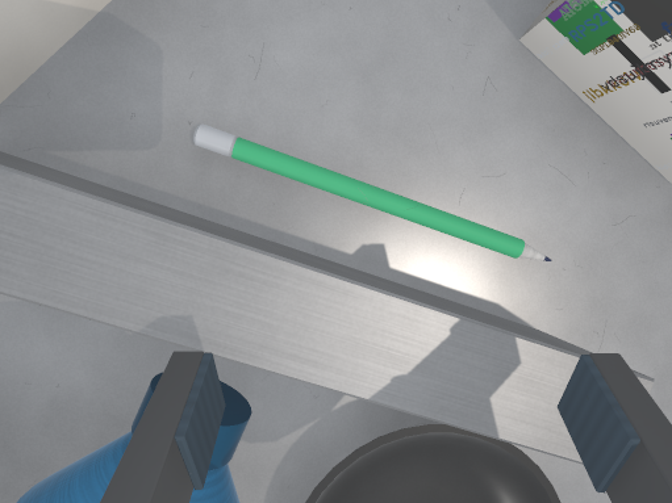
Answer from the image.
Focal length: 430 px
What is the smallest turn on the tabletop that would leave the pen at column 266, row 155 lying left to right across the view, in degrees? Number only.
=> 19
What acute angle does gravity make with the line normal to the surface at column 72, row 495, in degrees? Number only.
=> 63
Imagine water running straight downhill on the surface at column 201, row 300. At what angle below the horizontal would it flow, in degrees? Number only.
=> 0
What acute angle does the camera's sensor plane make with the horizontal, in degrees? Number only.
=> 6
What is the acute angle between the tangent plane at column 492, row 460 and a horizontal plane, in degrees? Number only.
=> 44
